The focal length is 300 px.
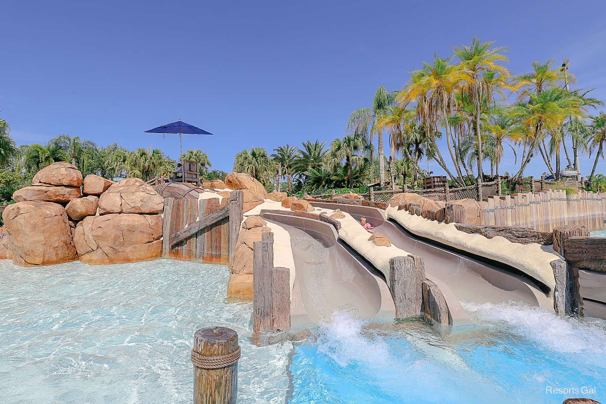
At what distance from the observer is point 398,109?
82.3ft

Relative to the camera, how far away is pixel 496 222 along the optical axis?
8195 mm

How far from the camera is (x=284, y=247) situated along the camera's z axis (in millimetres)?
6344

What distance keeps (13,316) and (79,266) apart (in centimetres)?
353

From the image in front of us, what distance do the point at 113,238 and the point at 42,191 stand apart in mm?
2712

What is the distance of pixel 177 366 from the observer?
350 cm

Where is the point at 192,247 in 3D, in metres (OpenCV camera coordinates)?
(-3.18, 1.30, 8.66)

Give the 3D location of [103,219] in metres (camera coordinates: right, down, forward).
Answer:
(-5.72, 0.51, 8.65)

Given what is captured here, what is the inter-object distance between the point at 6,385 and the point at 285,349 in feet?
9.89

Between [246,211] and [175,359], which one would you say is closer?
[175,359]

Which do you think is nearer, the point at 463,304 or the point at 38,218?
the point at 463,304

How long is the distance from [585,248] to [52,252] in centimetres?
1165

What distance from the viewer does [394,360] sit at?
311cm

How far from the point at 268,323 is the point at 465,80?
68.3 feet

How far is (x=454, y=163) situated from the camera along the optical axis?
22.0 m

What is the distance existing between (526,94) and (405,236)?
28.0 meters

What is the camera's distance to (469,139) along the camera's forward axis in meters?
33.6

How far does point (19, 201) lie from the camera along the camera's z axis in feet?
29.2

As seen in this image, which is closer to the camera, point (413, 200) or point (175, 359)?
point (175, 359)

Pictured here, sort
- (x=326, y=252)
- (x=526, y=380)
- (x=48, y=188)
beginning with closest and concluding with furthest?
1. (x=526, y=380)
2. (x=326, y=252)
3. (x=48, y=188)

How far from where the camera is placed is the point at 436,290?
384 cm

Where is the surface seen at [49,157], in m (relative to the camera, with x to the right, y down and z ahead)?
(-25.73, -4.52, 30.58)

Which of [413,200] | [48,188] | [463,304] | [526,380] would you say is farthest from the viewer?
[413,200]
